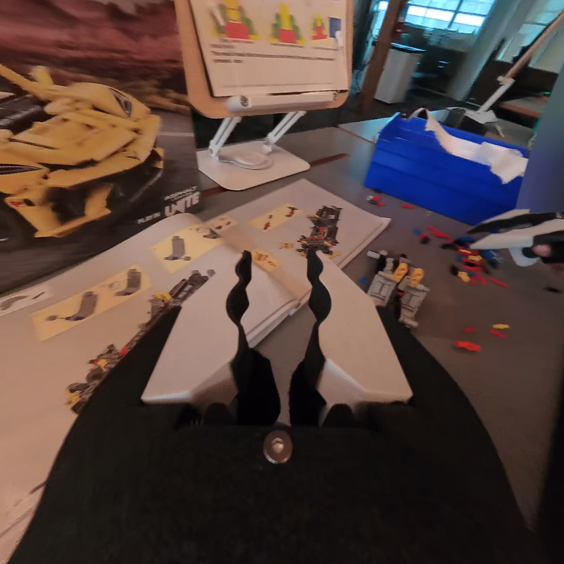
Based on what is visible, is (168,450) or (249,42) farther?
(249,42)

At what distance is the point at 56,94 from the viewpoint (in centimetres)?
19.0

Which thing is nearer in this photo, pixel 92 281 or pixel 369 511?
pixel 369 511

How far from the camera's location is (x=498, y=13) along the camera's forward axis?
4.428 m

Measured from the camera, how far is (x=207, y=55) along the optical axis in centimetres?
28.3

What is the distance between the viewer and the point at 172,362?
72 mm

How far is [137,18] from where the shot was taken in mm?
202

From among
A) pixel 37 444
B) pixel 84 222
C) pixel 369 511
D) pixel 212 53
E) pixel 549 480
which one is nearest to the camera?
pixel 369 511

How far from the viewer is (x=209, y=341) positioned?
7.9cm

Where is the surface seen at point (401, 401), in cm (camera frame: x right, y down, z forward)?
(3.2, 3.2, 6.2)

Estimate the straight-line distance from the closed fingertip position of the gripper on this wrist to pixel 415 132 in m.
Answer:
0.618

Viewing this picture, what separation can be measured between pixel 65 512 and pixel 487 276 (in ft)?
1.560

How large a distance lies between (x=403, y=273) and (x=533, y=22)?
731.3cm

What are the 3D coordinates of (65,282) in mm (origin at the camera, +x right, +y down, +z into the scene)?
(-227, 0, 248)

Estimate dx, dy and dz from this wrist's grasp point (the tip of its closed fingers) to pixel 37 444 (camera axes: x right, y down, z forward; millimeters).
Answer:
(-169, 127, 11)

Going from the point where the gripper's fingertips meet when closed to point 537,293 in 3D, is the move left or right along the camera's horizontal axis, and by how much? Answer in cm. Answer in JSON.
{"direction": "right", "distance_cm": 37.5}

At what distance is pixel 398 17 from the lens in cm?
312.8

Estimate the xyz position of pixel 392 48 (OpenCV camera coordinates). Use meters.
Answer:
(1.879, -3.950, 4.010)

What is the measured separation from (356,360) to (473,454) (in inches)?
1.25

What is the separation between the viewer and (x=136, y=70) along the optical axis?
21.9 cm

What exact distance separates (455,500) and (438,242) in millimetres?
440

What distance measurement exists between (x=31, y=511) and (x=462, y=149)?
2.116 feet

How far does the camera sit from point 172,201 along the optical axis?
31.9 cm

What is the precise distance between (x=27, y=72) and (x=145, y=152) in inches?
3.77

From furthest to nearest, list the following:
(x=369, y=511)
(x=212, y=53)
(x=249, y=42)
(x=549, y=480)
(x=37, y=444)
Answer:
(x=249, y=42)
(x=212, y=53)
(x=549, y=480)
(x=37, y=444)
(x=369, y=511)

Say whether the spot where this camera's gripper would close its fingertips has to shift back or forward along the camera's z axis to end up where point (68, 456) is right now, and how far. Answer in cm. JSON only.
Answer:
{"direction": "back", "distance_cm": 10.1}

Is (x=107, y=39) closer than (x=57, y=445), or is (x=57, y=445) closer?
(x=57, y=445)
